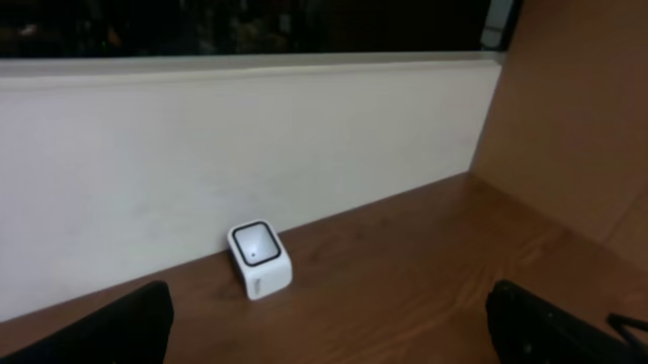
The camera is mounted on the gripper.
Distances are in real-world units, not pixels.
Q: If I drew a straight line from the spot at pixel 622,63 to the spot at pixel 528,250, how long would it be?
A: I'd say 46.8 centimeters.
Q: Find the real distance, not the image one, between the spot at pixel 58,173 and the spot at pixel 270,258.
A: That's roughly 34.5 centimeters.
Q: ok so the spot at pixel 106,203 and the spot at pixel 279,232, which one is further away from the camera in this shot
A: The spot at pixel 279,232, I'd say.
